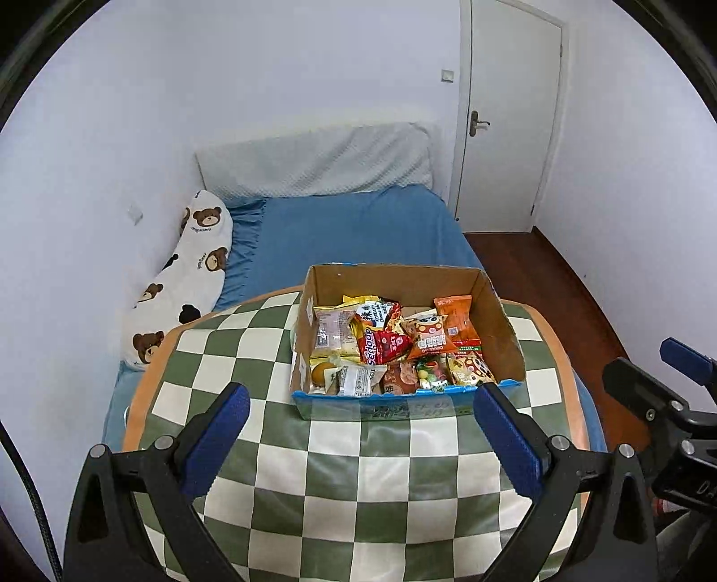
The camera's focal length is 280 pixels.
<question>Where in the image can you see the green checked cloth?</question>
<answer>x=359, y=484</answer>
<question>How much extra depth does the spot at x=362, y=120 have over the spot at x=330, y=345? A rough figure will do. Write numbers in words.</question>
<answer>thirty-eight inches</answer>
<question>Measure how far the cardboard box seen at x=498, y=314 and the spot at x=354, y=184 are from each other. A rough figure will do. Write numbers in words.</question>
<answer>fifty-eight inches</answer>
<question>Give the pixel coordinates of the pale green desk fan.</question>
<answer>not in the image</answer>
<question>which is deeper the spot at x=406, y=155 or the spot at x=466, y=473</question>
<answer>the spot at x=406, y=155</answer>
